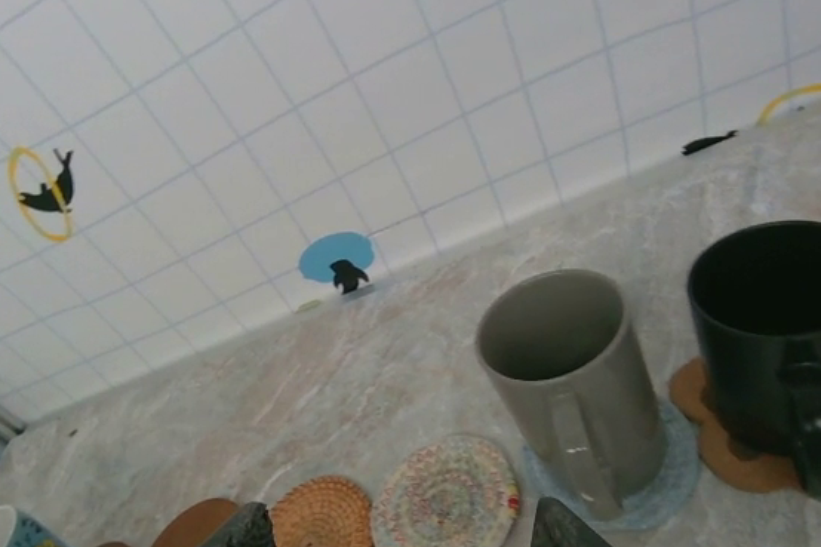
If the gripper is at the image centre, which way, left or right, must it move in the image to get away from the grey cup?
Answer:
left
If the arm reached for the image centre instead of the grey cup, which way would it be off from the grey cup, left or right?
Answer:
left
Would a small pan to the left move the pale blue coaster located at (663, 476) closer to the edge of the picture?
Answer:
yes
